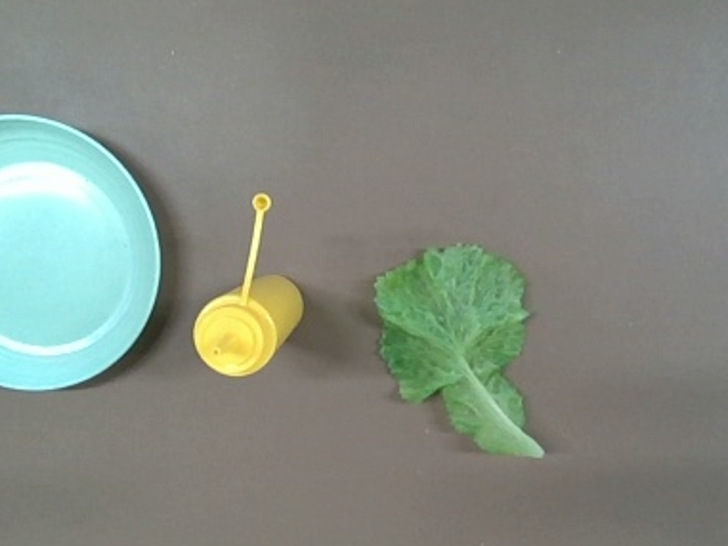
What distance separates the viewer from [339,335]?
0.564m

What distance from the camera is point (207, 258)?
1.846ft

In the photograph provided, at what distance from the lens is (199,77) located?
21.74 inches

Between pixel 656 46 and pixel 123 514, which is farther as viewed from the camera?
pixel 123 514

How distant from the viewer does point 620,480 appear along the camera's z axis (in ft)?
1.850

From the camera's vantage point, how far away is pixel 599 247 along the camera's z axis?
21.70 inches

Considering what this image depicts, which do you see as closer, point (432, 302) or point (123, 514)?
point (432, 302)

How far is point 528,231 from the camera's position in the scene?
1.813ft

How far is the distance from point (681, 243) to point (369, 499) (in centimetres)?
30.8

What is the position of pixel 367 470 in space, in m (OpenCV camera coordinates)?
(0.003, 0.156, 0.571)

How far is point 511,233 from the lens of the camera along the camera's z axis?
55.3 centimetres

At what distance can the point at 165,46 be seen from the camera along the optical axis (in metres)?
0.552

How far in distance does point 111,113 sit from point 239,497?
0.307 m

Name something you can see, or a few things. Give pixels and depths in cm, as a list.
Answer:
- green lettuce leaf (453, 333): 53.9 cm
- yellow squeeze bottle (247, 325): 41.2 cm
- mint-green plate (23, 252): 56.1 cm

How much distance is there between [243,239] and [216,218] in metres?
0.025

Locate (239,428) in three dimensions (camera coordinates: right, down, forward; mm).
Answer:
(-97, 122, 572)

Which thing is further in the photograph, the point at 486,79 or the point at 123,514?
the point at 123,514

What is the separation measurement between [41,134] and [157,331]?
0.532ft
